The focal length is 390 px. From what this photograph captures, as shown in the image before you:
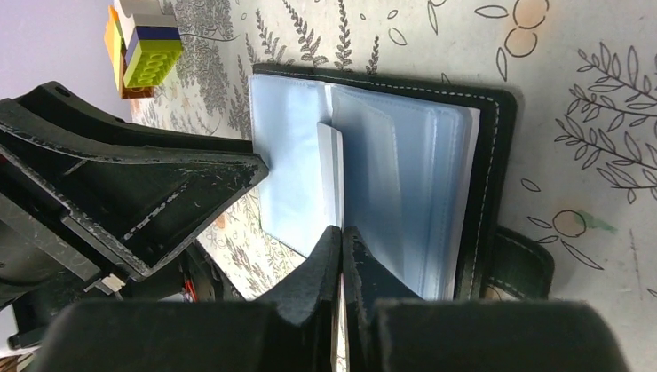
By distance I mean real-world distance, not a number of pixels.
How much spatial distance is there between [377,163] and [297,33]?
8.2 cm

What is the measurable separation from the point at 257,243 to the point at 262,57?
0.430ft

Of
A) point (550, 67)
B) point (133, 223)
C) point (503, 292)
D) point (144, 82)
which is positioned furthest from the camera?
point (144, 82)

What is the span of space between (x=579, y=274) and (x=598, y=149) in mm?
35

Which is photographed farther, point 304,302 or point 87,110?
point 87,110

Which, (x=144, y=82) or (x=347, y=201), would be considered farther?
(x=144, y=82)

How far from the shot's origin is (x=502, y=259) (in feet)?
0.390

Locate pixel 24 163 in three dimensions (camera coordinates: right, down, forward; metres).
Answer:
(-0.131, -0.010, 0.169)

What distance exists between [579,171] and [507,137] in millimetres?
21

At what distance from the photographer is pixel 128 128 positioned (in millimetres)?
217

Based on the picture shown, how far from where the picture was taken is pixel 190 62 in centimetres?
31.1

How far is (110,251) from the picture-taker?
191 mm

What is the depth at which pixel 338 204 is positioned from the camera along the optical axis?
0.558ft

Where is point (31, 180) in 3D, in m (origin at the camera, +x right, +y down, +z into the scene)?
(-0.135, -0.002, 0.178)

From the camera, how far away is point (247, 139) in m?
0.257

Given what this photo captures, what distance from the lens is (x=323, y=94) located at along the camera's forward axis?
0.168 meters

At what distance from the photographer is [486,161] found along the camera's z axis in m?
0.112

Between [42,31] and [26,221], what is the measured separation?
495 millimetres

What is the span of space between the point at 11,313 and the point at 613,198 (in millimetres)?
433

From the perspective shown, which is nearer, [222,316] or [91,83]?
[222,316]

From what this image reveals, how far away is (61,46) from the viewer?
0.555 m

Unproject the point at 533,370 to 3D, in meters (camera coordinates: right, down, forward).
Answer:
(0.016, 0.014, 0.029)

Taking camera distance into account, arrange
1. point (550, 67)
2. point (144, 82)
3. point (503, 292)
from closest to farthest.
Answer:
point (550, 67)
point (503, 292)
point (144, 82)
